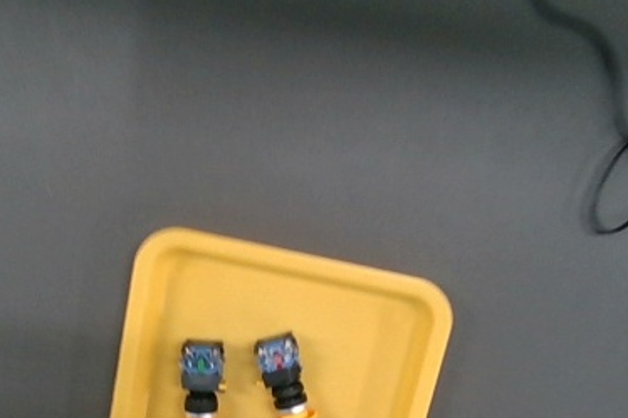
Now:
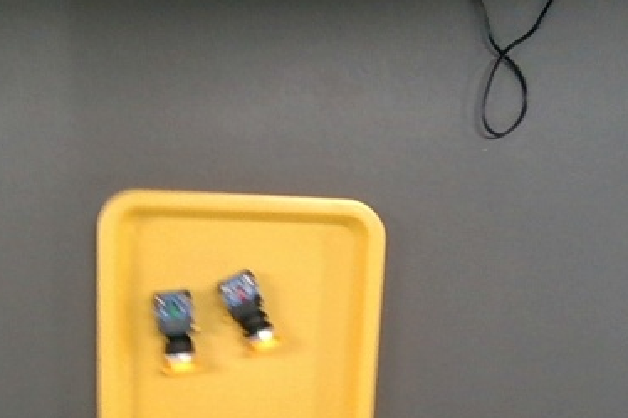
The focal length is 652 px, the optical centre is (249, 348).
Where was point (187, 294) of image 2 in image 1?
[220, 349]
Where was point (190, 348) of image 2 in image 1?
[213, 407]
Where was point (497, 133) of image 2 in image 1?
[606, 228]
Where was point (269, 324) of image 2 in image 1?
[304, 397]
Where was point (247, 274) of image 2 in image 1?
[290, 340]
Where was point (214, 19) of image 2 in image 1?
[303, 48]
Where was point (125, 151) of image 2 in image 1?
[179, 180]
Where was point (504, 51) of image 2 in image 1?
out of view
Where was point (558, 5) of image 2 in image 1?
out of view
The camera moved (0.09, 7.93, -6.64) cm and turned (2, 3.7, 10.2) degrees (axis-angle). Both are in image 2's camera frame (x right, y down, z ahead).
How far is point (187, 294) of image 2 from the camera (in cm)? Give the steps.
Same point in image 1: (220, 349)
Lens distortion: small
Corrected for the turn = (220, 349) rotated by (-2, -3.7, -10.2) degrees = (180, 381)
Disparity in y = 381 - 294 = 87 px
Pixels from centre = 381 - 348 = 33 px
Depth = (focal length · move down - pixels from centre · move ahead) / disparity = (652 · 7.93 - 33 · (-6.64)) / 87 = (5170.36 - (-219.12)) / 87 = 5389.48 / 87 = 61.9 cm
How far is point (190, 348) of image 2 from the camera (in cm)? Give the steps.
Same point in image 1: (213, 407)
Lens distortion: small
Corrected for the turn = (213, 407) rotated by (-2, -3.7, -10.2) degrees = (184, 440)
Disparity in y = 440 - 348 = 92 px
Pixels from centre = 440 - 348 = 92 px
Depth = (focal length · move down - pixels from centre · move ahead) / disparity = (652 · 7.93 - 92 · (-6.64)) / 92 = (5170.36 - (-610.88)) / 92 = 5781.24 / 92 = 62.8 cm
